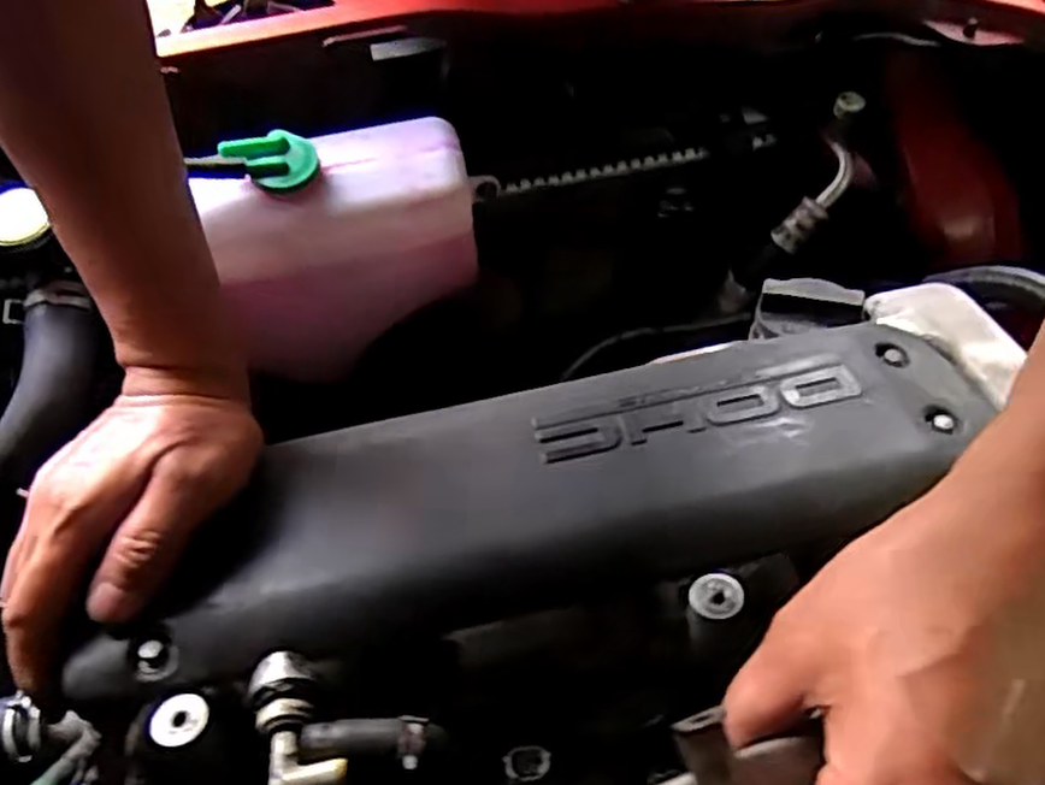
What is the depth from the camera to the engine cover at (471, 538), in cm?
36.7
